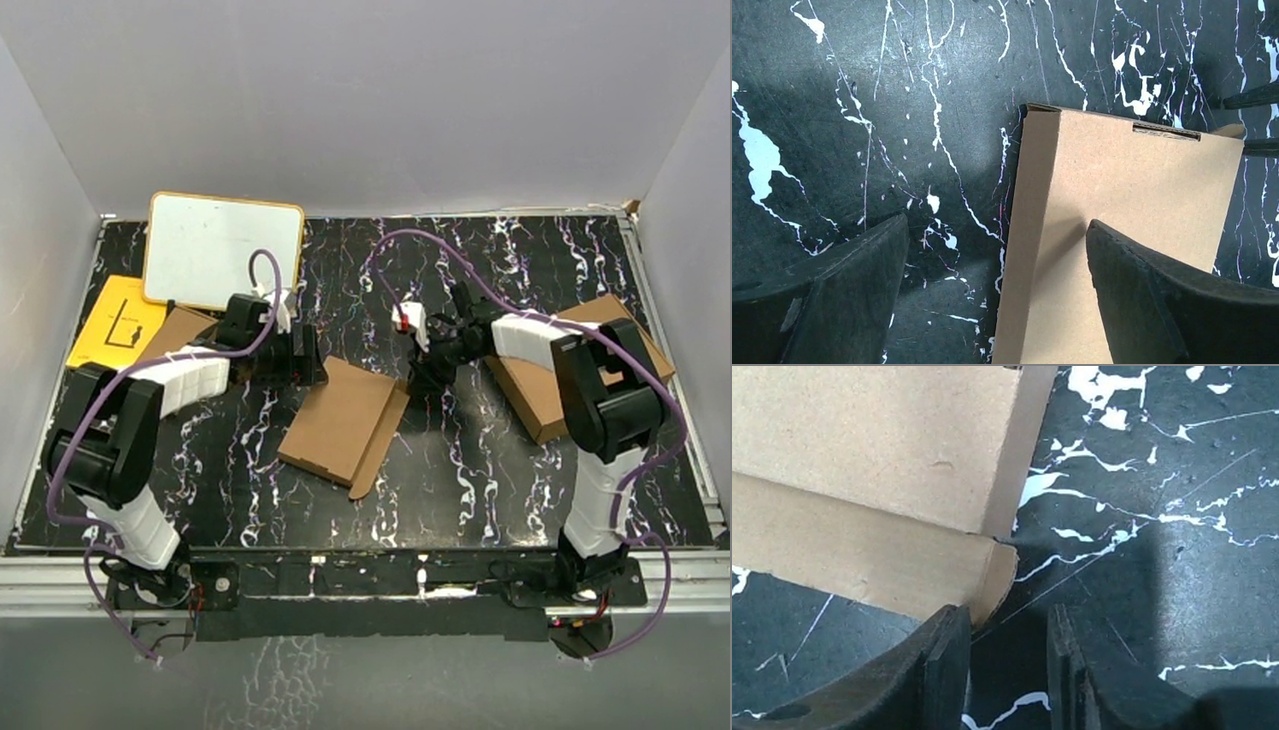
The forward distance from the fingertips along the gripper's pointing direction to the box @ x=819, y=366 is 37 millimeters.
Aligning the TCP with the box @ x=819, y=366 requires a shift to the left.
